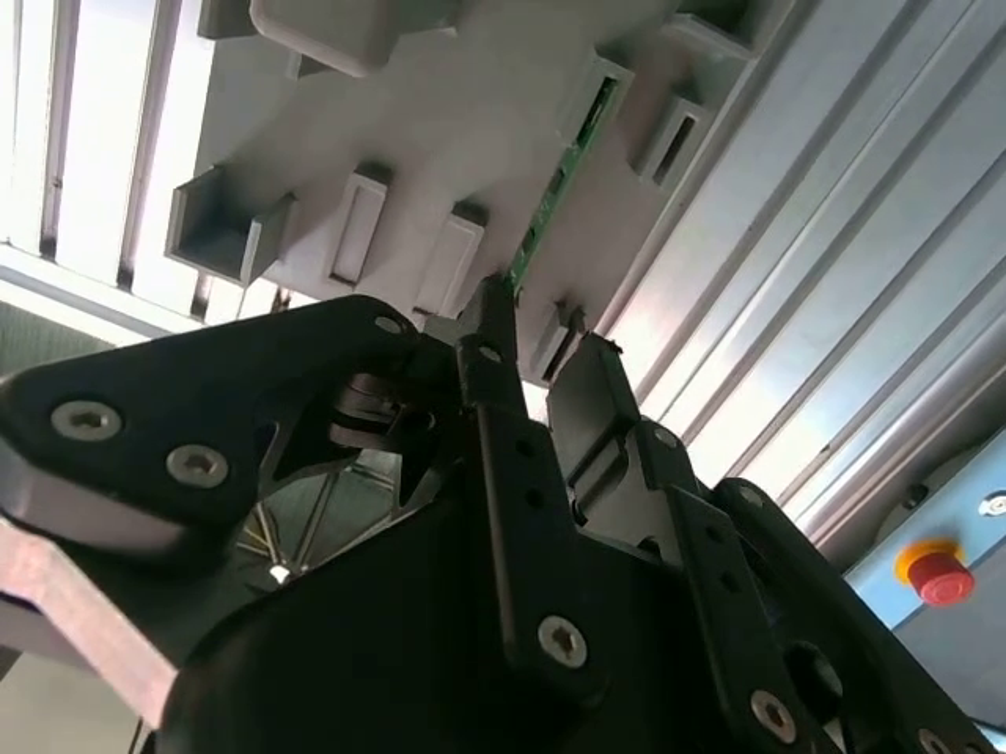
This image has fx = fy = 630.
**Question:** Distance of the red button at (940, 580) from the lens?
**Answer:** 13 in

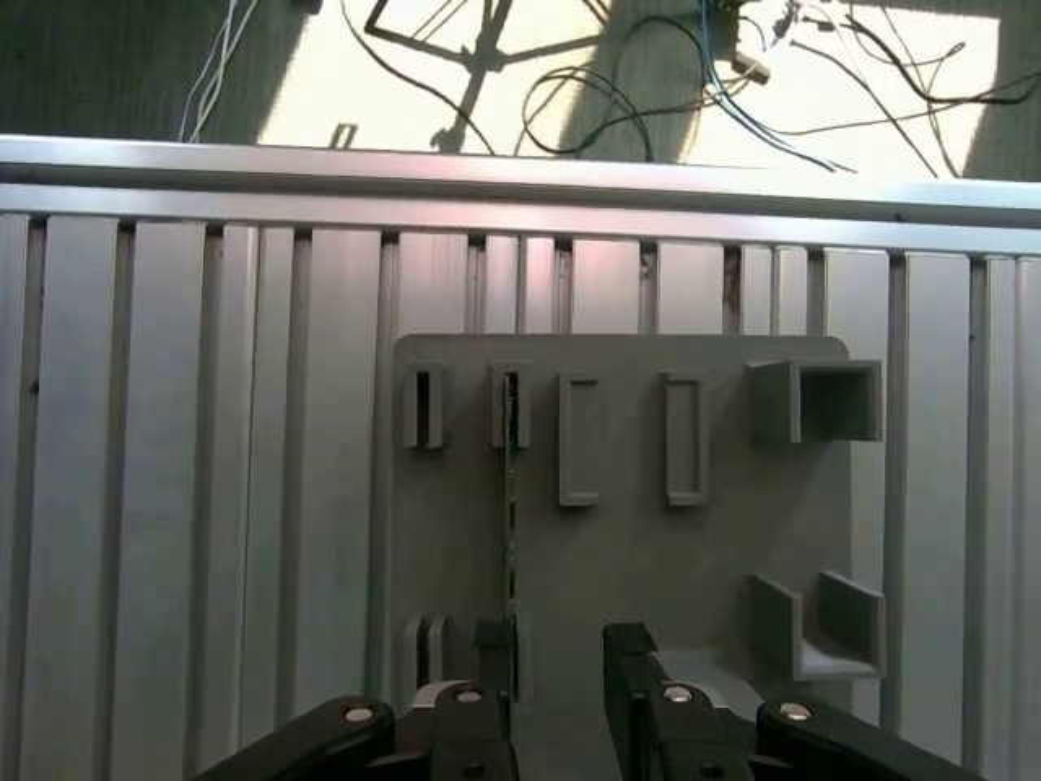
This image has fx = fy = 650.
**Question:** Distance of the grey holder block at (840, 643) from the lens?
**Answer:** 11 in

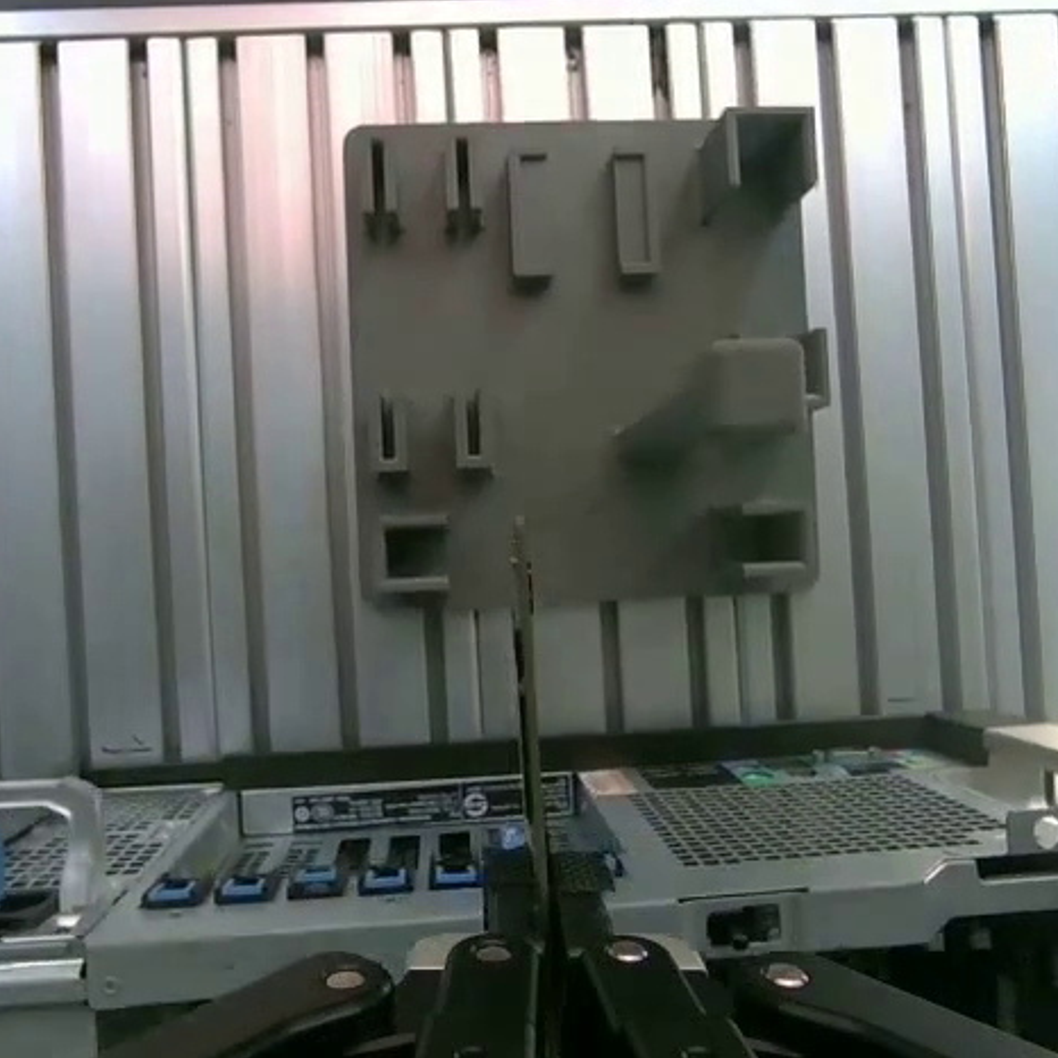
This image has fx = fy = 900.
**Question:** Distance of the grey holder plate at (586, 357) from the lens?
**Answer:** 16 in

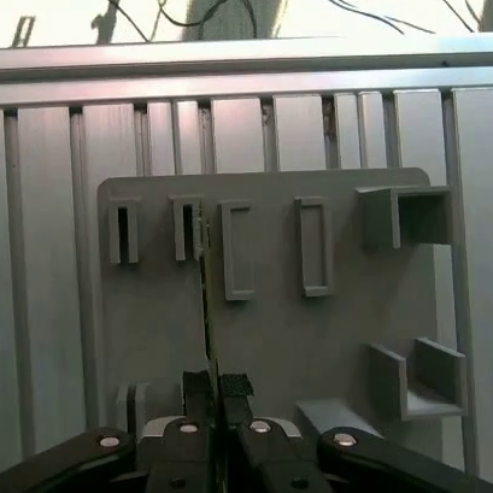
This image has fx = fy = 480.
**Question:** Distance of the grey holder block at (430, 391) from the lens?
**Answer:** 11 in

